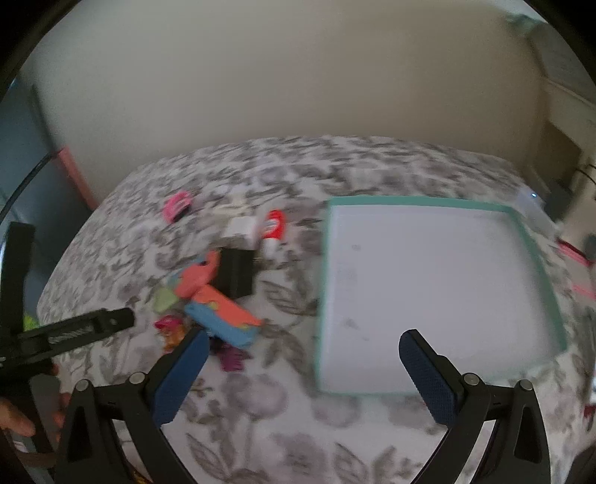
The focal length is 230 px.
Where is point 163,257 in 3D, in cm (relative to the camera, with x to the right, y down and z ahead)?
(-22.5, -0.9, 32.4)

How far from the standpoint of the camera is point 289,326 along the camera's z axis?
0.23 metres

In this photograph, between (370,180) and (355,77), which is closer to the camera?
(370,180)

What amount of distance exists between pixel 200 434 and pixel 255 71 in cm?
69.7

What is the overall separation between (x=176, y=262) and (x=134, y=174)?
26.31 inches

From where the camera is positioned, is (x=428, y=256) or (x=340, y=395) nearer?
(x=340, y=395)

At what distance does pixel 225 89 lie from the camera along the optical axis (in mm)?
467

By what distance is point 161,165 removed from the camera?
612mm

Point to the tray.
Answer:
(536,268)

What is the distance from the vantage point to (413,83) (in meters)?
0.35

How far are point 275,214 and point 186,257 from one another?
0.489ft

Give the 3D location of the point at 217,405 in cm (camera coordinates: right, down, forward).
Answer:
(-8.3, 14.0, 18.3)

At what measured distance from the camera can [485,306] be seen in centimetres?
19.0

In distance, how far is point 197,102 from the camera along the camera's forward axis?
50.6 centimetres

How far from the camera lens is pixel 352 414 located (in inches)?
6.46

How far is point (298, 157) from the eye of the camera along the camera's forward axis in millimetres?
434

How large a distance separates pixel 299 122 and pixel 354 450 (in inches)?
25.01

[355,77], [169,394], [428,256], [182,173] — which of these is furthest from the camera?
[182,173]
